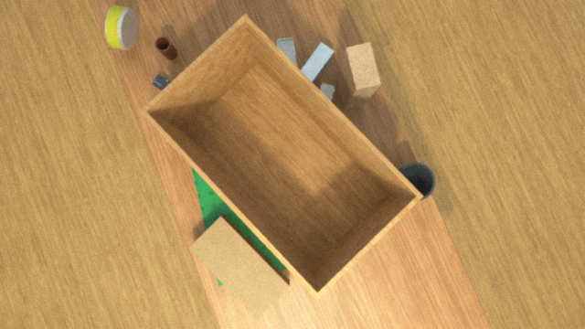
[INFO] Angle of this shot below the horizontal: 86°
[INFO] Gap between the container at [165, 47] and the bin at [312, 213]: 126mm
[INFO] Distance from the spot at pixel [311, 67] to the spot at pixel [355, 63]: 153mm
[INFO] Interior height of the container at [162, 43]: 52mm
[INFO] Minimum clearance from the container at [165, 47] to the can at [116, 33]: 62mm
